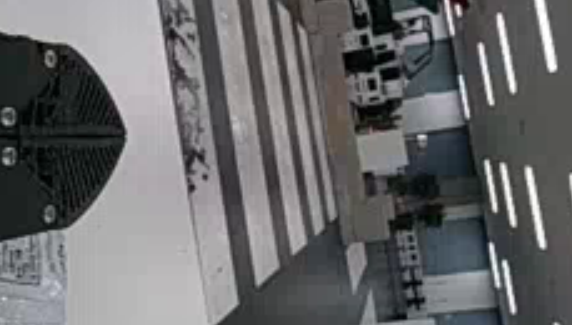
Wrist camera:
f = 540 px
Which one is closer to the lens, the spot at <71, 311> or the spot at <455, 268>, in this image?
the spot at <71, 311>
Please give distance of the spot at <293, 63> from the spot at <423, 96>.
roughly 7.57 m
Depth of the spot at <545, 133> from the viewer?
roughly 6.89 m
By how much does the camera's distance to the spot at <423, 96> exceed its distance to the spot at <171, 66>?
roughly 9.76 m
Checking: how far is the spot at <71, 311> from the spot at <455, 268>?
roughly 12.92 m
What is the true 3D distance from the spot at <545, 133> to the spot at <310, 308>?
roughly 4.23 m
